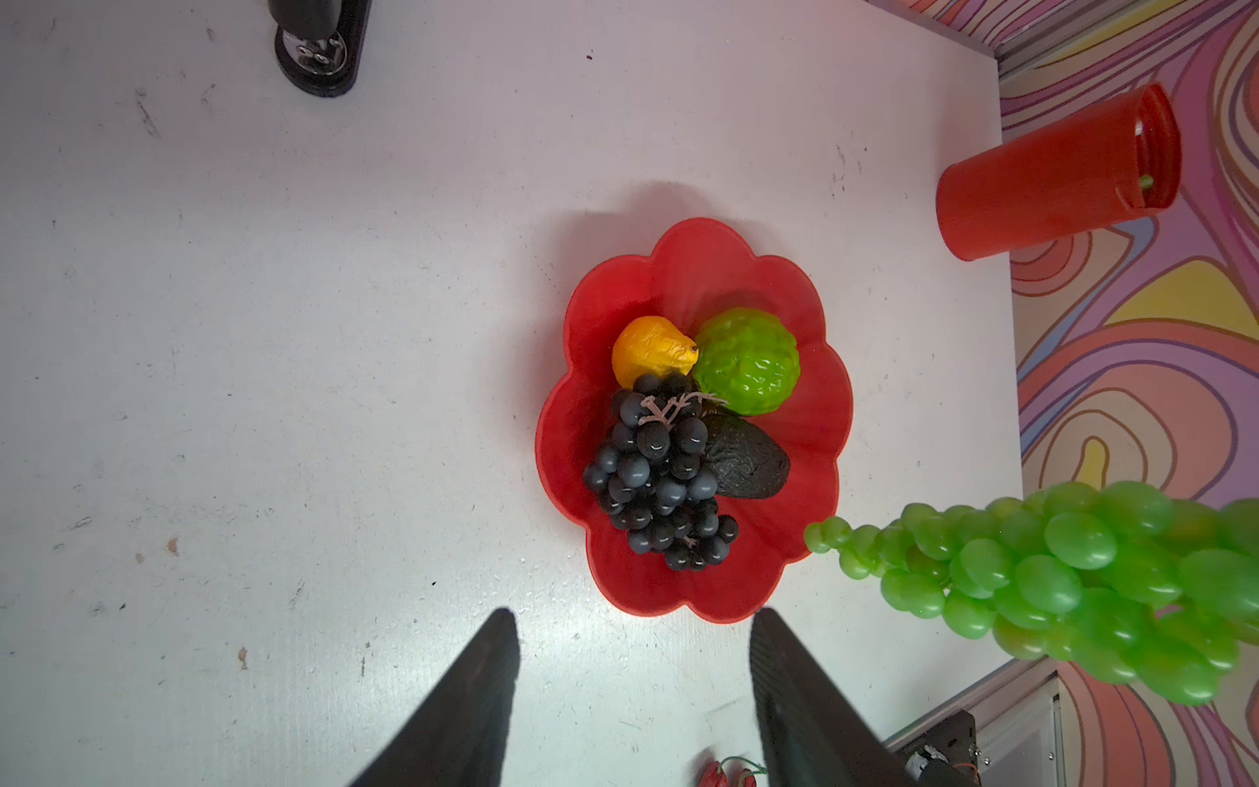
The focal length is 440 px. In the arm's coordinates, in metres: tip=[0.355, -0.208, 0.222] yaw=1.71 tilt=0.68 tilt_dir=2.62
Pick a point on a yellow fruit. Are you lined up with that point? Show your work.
Yellow fruit: at (653, 348)
Going straight down, the gripper lands at: (483, 489)
Error right in the image ≈ 0.093 m
Error up in the image ≈ 0.083 m
Image right, in the arm's axes = (cos(yaw), sin(yaw)) = (cos(1.71), sin(1.71)) = (-0.139, 0.990)
Image up, in the arm's axes = (-sin(yaw), cos(yaw)) = (-0.990, -0.139)
Move = error right * image right + error up * image up = 0.093 * (-0.139, 0.990) + 0.083 * (-0.990, -0.139) = (-0.095, 0.081) m
Target = tip + move = (0.355, -0.208) + (-0.095, 0.081) = (0.260, -0.127) m
Length of the move = sqrt((-0.095)^2 + 0.081^2) = 0.125 m
Lined up (within 0.02 m)? 0.125 >= 0.02, so no
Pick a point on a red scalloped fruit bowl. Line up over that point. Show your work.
Red scalloped fruit bowl: at (701, 274)
Going straight down, the gripper lands at: (483, 489)
Error right in the image ≈ 0.147 m
Error up in the image ≈ 0.140 m
Image right, in the arm's axes = (cos(yaw), sin(yaw)) = (cos(1.71), sin(1.71)) = (-0.139, 0.990)
Image up, in the arm's axes = (-sin(yaw), cos(yaw)) = (-0.990, -0.139)
Move = error right * image right + error up * image up = 0.147 * (-0.139, 0.990) + 0.140 * (-0.990, -0.139) = (-0.159, 0.126) m
Target = tip + move = (0.355, -0.208) + (-0.159, 0.126) = (0.196, -0.082) m
Length of the move = sqrt((-0.159)^2 + 0.126^2) = 0.203 m
Lined up already (within 0.02 m)? 0.203 >= 0.02, so no
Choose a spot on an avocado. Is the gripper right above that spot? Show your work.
Avocado: at (749, 463)
Going straight down, the gripper lands at: (483, 489)
Error right in the image ≈ 0.165 m
Error up in the image ≈ 0.013 m
Image right, in the arm's axes = (cos(yaw), sin(yaw)) = (cos(1.71), sin(1.71)) = (-0.139, 0.990)
Image up, in the arm's axes = (-sin(yaw), cos(yaw)) = (-0.990, -0.139)
Move = error right * image right + error up * image up = 0.165 * (-0.139, 0.990) + 0.013 * (-0.990, -0.139) = (-0.036, 0.162) m
Target = tip + move = (0.355, -0.208) + (-0.036, 0.162) = (0.319, -0.046) m
Length of the move = sqrt((-0.036)^2 + 0.162^2) = 0.166 m
Lined up (within 0.02 m)? 0.166 >= 0.02, so no
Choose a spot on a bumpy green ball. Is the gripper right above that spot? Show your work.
Bumpy green ball: at (745, 370)
Going straight down, the gripper lands at: (483, 489)
Error right in the image ≈ 0.155 m
Error up in the image ≈ 0.071 m
Image right, in the arm's axes = (cos(yaw), sin(yaw)) = (cos(1.71), sin(1.71)) = (-0.139, 0.990)
Image up, in the arm's axes = (-sin(yaw), cos(yaw)) = (-0.990, -0.139)
Move = error right * image right + error up * image up = 0.155 * (-0.139, 0.990) + 0.071 * (-0.990, -0.139) = (-0.092, 0.144) m
Target = tip + move = (0.355, -0.208) + (-0.092, 0.144) = (0.263, -0.064) m
Length of the move = sqrt((-0.092)^2 + 0.144^2) = 0.171 m
Lined up (within 0.02 m)? 0.171 >= 0.02, so no
